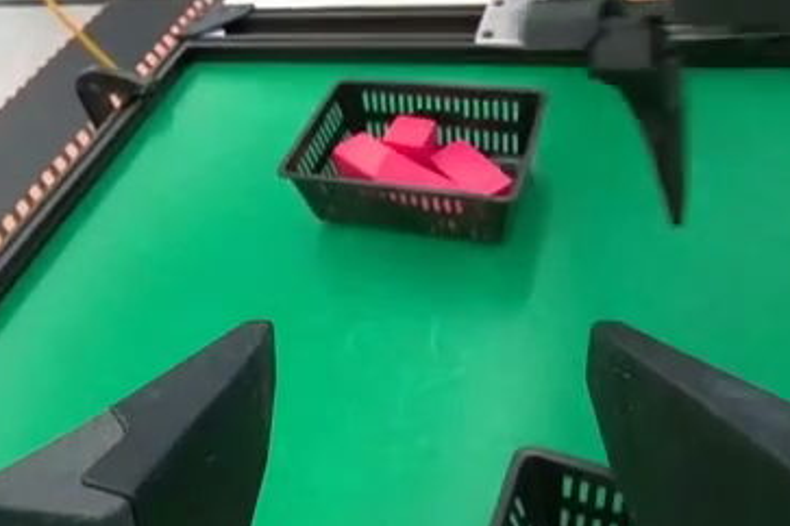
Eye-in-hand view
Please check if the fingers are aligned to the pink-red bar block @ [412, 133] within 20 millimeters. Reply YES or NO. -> NO.
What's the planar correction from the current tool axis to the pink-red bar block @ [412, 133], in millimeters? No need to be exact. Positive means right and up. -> (20, -43)
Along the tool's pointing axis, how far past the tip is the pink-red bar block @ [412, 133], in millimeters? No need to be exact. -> 392
